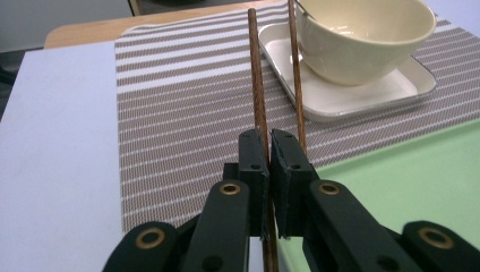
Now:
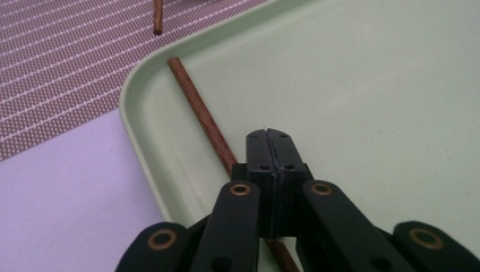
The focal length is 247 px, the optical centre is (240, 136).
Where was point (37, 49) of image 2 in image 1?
[194, 144]
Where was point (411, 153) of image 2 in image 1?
out of view
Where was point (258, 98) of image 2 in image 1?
hidden
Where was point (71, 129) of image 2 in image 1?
hidden
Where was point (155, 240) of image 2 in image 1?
on the gripper
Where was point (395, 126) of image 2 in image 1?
out of view
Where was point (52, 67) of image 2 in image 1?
[205, 162]
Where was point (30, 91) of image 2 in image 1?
[189, 180]
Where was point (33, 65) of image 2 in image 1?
[191, 157]
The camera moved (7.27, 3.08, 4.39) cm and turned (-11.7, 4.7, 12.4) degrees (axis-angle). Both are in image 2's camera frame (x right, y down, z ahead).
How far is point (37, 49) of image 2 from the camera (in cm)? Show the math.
In image 1: (194, 144)
Lens distortion: small
Without the rotation = (194, 144) rotated by (11.7, -4.7, -12.4) degrees = (170, 106)
Shift in x = 170 - 37 = 133 px
Pixels from centre = 170 - 240 = -70 px
Depth = (focal length * move right - pixels from centre * move ahead) / shift = (247 * 7.27 - (-70) * 4.39) / 133 = (1795.69 - (-307.3)) / 133 = 2102.99 / 133 = 15.8 cm
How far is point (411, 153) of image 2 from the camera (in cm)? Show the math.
In image 1: out of view, so can't triangulate
Depth by eye ≈ 11.9 cm
